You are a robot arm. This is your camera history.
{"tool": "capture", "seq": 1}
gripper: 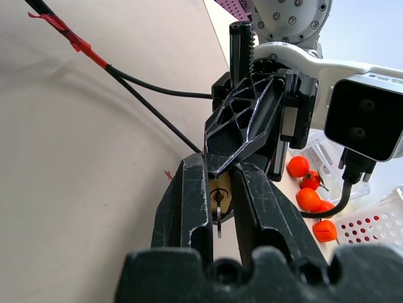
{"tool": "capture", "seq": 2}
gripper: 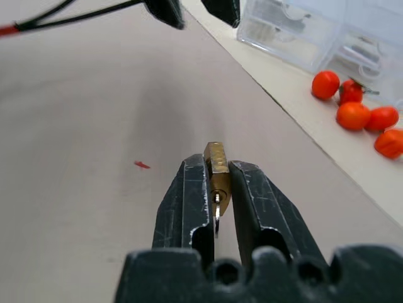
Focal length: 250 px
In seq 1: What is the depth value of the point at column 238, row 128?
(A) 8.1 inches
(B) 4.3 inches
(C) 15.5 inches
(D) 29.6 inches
B
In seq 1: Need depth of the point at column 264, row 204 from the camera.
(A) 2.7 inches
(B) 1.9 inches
A
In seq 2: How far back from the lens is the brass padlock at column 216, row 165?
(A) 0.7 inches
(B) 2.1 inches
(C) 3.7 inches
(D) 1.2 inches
C
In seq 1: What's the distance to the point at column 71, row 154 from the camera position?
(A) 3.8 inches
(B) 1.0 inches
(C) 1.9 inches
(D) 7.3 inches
D
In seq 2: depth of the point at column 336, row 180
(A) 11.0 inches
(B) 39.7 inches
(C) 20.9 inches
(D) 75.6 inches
A
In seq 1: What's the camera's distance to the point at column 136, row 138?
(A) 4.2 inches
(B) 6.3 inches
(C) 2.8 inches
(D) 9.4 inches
D
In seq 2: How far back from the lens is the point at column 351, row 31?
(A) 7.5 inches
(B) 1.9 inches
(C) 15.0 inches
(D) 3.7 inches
C
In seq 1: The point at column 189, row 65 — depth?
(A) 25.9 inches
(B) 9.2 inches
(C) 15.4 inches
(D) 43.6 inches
C
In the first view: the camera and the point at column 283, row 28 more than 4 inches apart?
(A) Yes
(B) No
A
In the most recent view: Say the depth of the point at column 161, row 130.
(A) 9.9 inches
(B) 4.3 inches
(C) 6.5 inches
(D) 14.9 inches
A
